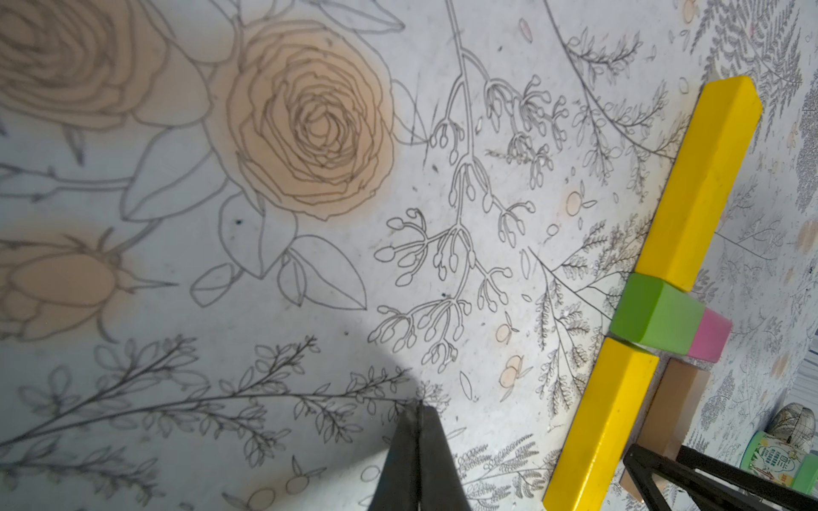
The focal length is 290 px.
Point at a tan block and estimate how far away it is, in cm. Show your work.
Position in the image: (683, 384)
Edges: (652, 400), (692, 416)
Apparent size = sqrt((692 - 652)^2 + (416 - 400)^2) = 43 px
Physical size ≈ 2.7 cm
Distance = focal length * physical size / apparent size = 290 * 2.7 / 43 = 18.2 cm
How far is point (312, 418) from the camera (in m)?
0.080
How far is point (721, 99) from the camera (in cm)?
13.0
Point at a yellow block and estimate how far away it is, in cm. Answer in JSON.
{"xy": [626, 364], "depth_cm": 13.4}
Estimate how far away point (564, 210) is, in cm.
11.0
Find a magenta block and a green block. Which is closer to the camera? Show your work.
Magenta block: at (714, 327), depth ≈ 17.5 cm
Green block: at (657, 316), depth ≈ 13.3 cm
Depths: 13.3 < 17.5
Closer: green block
